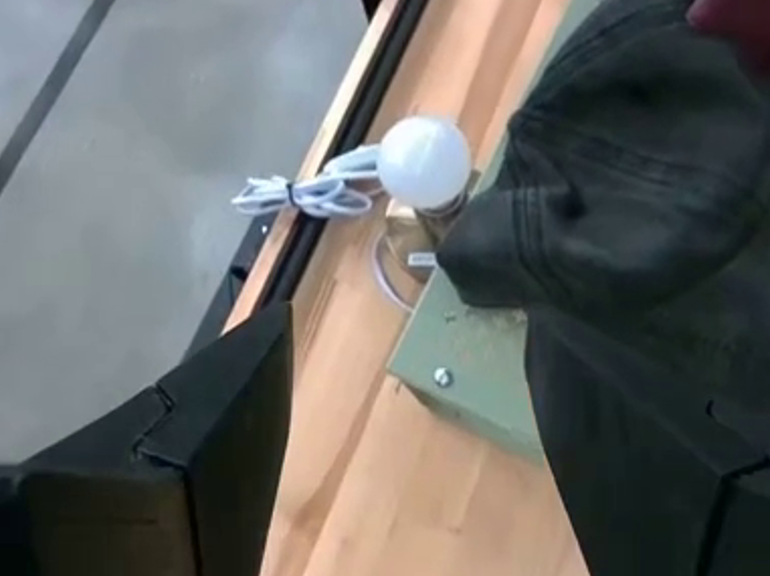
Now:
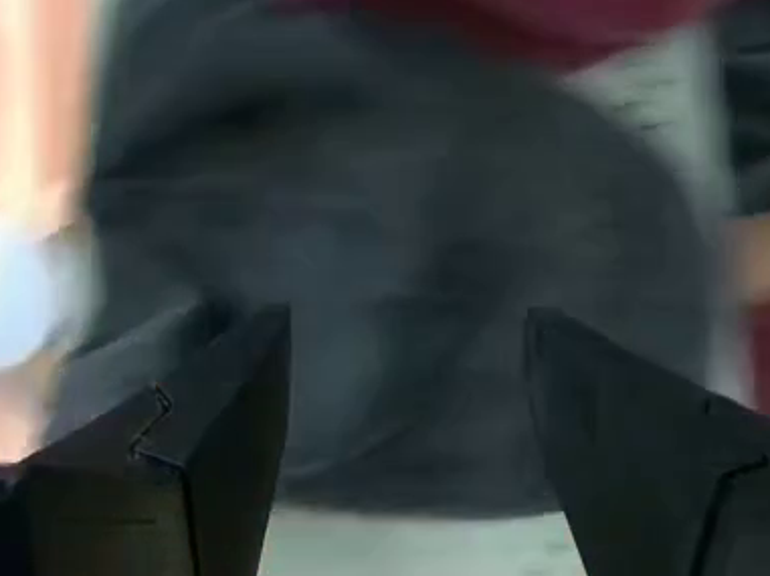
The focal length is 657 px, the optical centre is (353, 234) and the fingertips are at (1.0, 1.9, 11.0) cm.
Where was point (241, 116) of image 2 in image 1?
[644, 93]
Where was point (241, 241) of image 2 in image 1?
[604, 170]
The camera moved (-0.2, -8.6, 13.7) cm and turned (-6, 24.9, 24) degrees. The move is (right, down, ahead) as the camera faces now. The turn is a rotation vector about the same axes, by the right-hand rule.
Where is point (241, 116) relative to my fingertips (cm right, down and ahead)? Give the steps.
Match in image 1: (644, 93)
Lens distortion: small
Without the rotation = (644, 93) rotated by (6, -24.9, -24) degrees = (261, -13)
Shift in y = -13 - 116 = -129 px
Pixels from centre = -13 - 234 = -247 px
Depth = (focal length * move down - pixels from centre * move ahead) / shift = (657 * (-8.6) - (-247) * 13.7) / (-129) = (-5650.2 - (-3383.9)) / (-129) = -2266.3 / (-129) = 17.6 cm
Right of the camera = (x - centre x) * depth / focal length = (241 - 353) * 17.6 / 657 = -3.0 cm
Down from the camera = (y - centre y) * depth / focal length = (116 - 234) * 17.6 / 657 = -3.2 cm
From the fingertips = (right, down, depth) - fingertips = (-3.0, -3.2, 17.6) - (1.0, 1.9, 11.0) = (-4.0, -5.1, 6.6) cm
Between the fingers? no
